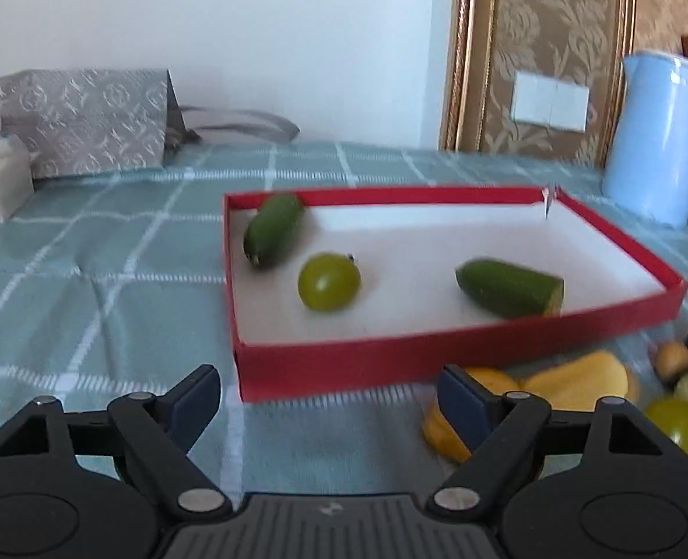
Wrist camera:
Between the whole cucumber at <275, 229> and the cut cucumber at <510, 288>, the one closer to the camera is the cut cucumber.
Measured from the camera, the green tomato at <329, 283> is 9.3 inches away.
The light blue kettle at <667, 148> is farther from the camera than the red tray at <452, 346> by 10.0 inches.
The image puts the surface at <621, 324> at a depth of 9.3 inches.
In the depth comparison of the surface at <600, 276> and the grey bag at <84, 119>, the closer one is the surface at <600, 276>.
